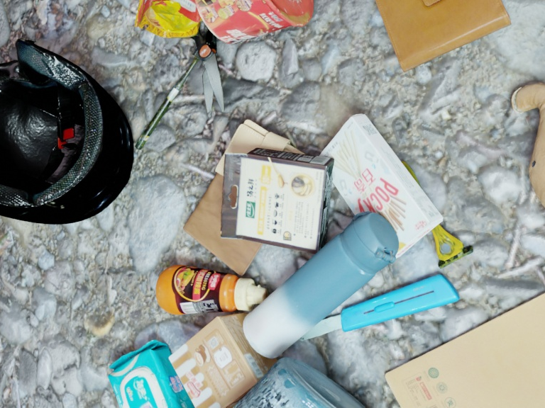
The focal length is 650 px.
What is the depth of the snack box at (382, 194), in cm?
76.2
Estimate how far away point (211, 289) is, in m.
0.821
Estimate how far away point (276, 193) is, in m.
0.773
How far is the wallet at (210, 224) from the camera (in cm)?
87.6
